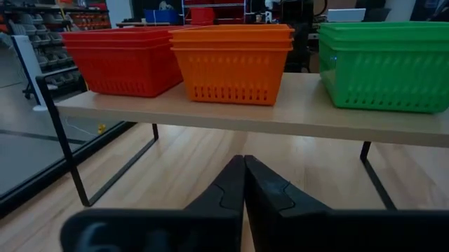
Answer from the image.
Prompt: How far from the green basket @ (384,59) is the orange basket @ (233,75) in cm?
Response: Taking depth into account, the orange basket @ (233,75) and the green basket @ (384,59) are 13.0cm apart.

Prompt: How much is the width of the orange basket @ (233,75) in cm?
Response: The true width of the orange basket @ (233,75) is 5.4cm.

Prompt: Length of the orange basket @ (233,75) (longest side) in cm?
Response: The object referred to as the orange basket @ (233,75) is roughly 9.7cm long.

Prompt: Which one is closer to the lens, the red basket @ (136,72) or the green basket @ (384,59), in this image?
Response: Of the two, the red basket @ (136,72) and the green basket @ (384,59), the one nearest the camera is the green basket.

